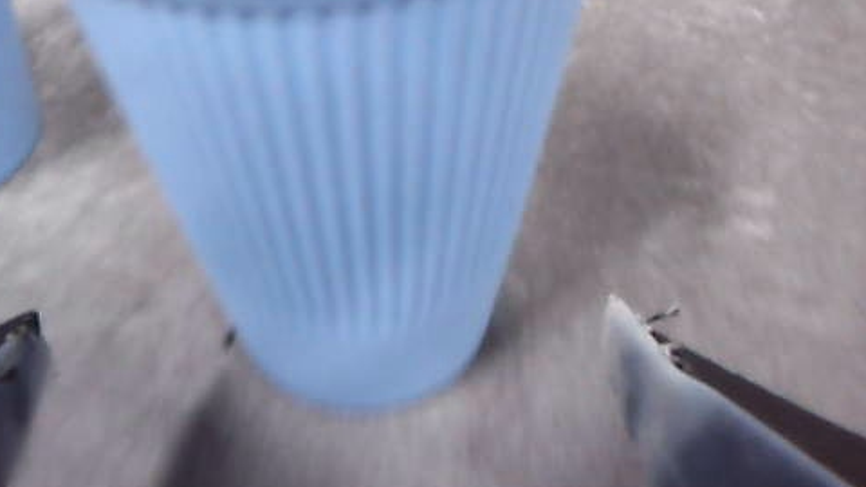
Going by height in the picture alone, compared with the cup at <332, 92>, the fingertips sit lower.
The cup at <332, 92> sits 2.2 inches from the gripper's fingertips.
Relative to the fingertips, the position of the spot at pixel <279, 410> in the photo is lower.
